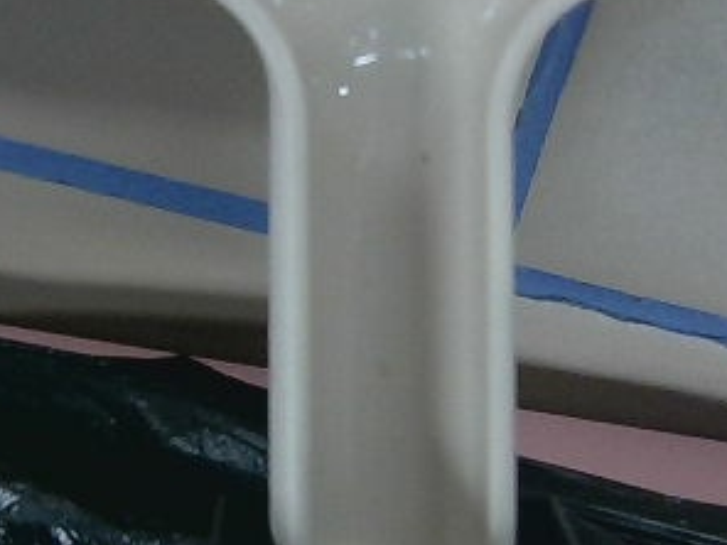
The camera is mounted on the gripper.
Prompt: Calculate the distance from point (x=612, y=79) to point (x=706, y=494).
[A] 6.8cm
[B] 11.9cm
[C] 20.8cm
[D] 36.4cm
Response: B

Prompt: Does the camera see point (x=706, y=494) at a greater distance than point (x=354, y=30)?
[A] No
[B] Yes
Response: B

Prompt: Is point (x=1, y=418) located more distant from the camera compared to point (x=431, y=406)?
[A] Yes
[B] No
Response: A

